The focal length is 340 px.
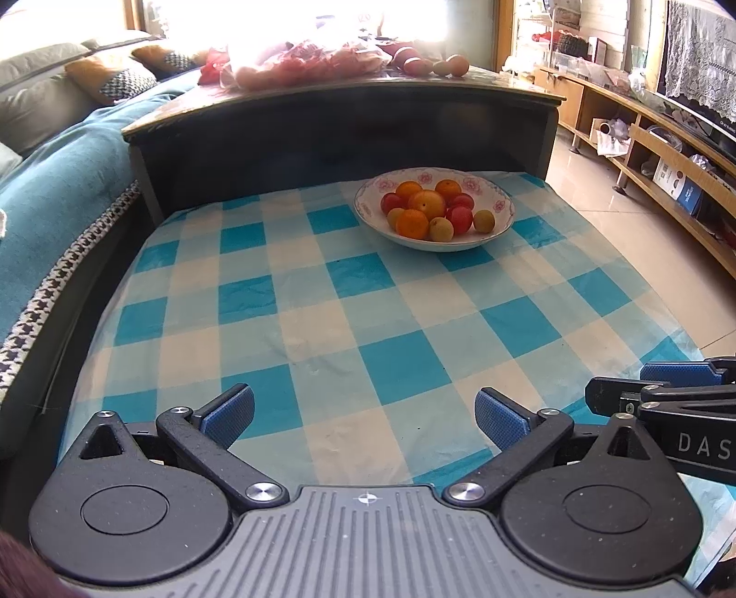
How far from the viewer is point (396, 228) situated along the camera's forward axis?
34.3 centimetres

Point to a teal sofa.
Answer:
(55, 175)

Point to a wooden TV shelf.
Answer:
[687, 166]

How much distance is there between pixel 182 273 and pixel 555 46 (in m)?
2.086

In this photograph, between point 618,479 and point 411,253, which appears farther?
point 411,253

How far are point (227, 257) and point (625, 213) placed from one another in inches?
49.83

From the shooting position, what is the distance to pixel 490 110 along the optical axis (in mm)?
410

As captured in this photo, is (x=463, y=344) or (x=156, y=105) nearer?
(x=463, y=344)

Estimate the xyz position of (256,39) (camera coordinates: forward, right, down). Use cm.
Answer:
(32.7, -14.7, -35.5)

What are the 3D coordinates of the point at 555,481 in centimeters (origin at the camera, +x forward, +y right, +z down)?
(5.8, 3.9, 3.6)

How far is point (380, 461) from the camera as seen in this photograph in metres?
0.204

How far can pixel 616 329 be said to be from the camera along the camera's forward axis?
10.33 inches

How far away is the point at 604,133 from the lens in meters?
1.083

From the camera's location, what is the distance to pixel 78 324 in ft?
0.987

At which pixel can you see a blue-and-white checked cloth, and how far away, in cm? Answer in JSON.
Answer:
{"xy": [322, 313], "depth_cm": 29.6}

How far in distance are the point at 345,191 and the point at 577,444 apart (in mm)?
432

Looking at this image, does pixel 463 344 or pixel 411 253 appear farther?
pixel 411 253

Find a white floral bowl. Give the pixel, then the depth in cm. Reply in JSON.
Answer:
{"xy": [502, 221], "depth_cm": 35.3}

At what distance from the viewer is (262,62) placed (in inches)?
13.38

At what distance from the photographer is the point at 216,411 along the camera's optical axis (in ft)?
0.339

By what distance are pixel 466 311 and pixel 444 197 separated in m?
0.173
